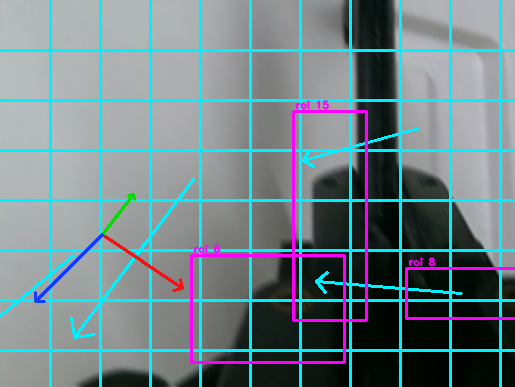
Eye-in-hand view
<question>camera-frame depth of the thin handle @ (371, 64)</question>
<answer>The thin handle @ (371, 64) sits about 102 mm away.</answer>
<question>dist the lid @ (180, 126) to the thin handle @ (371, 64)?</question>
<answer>92 mm or so.</answer>
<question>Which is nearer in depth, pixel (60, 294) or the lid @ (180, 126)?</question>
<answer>Closer: pixel (60, 294)</answer>
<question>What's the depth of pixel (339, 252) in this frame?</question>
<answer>Its depth is about 80 mm.</answer>
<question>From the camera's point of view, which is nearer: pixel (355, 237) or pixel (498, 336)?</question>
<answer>I'd say pixel (498, 336).</answer>
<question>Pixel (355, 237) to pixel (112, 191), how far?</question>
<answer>The distance is about 104 mm.</answer>
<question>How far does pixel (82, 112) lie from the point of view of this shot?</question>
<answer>170 mm from the camera.</answer>
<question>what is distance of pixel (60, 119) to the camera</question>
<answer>It's about 166 mm away.</answer>
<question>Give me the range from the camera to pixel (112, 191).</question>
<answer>About 170 mm from the camera.</answer>
